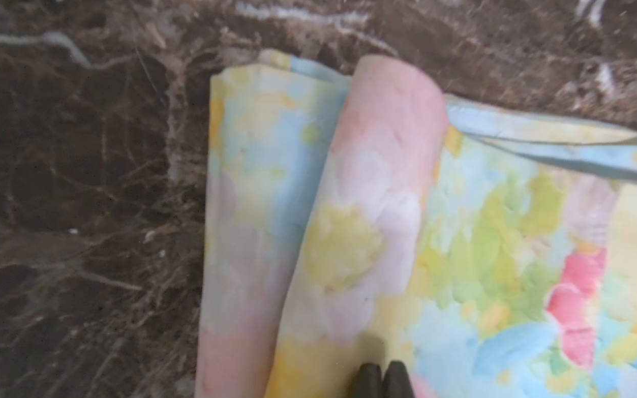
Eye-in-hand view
Depth estimate for the point at (328, 127), please. 10.8 centimetres.
Depth estimate for the point at (318, 200), please. 10.0 centimetres.
What distance separates the point at (625, 394) from the camera? 10.6 centimetres.
does the point at (614, 1) sit closer to the lens than the point at (559, 221) does
Return a boolean. False
Estimate, in the real 3D scene, the distance from the point at (215, 18) to the point at (559, 221). 13.7 centimetres.
Tell me the distance from the camera to the point at (215, 18). 12.7 centimetres.
How far back from the lens is the point at (9, 268)? 11.8 centimetres.
